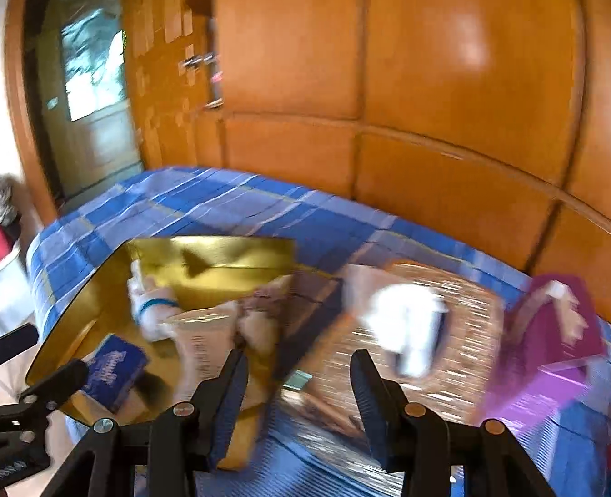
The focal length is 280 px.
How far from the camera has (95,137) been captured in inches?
97.35

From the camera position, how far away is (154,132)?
150.7cm

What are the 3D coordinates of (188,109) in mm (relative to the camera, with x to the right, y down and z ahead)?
(-601, -748, 1252)

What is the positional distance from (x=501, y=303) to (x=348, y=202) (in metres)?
0.388

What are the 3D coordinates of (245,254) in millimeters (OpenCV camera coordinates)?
(-82, 7, 375)

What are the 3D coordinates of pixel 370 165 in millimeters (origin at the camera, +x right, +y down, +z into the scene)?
(124, -160, 512)

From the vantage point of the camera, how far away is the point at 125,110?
2.667 meters

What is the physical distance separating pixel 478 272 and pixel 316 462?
35.8 centimetres

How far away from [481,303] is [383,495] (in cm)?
17.2

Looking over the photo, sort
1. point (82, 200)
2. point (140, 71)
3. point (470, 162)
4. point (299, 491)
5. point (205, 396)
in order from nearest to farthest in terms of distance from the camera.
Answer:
point (205, 396), point (299, 491), point (470, 162), point (140, 71), point (82, 200)

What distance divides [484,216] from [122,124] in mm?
3778

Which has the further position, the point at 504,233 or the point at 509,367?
the point at 504,233

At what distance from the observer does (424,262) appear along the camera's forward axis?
0.394 metres

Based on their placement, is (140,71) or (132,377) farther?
(140,71)

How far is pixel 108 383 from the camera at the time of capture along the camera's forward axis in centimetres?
18.0

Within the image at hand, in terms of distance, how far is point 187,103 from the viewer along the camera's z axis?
1234 millimetres

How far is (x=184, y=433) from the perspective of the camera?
0.060 meters

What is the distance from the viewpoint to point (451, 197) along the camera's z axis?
0.445 m

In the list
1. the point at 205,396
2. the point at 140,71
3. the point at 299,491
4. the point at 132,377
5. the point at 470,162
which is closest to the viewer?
the point at 205,396

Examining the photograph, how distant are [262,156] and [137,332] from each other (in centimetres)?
50.3

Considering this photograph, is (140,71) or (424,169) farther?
(140,71)

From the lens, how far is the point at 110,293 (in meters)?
0.331

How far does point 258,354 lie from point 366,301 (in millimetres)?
144
